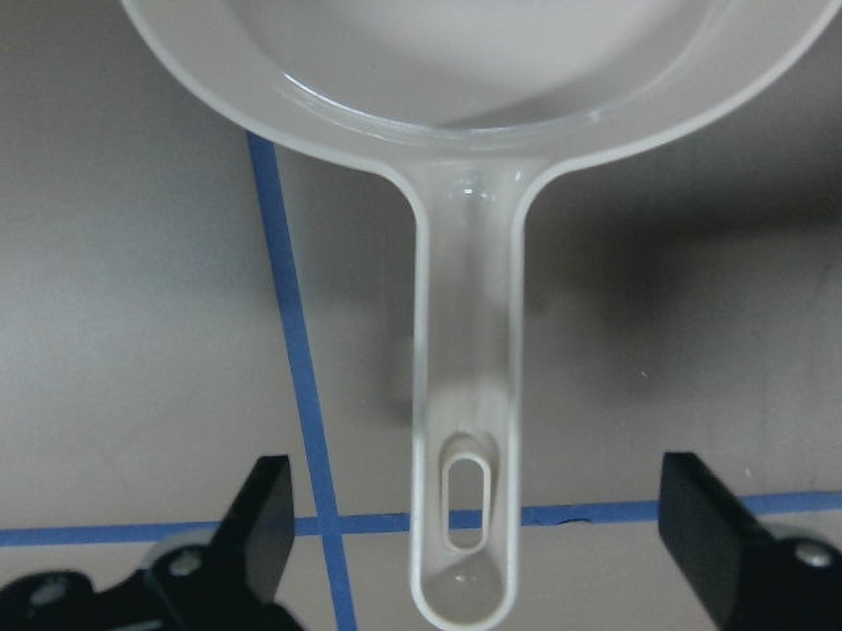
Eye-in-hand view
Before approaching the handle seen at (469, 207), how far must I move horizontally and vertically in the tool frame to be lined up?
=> Left 0.1 inches / up 2.5 inches
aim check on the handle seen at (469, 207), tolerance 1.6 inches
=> No
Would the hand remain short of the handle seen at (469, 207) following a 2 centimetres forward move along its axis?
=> Yes
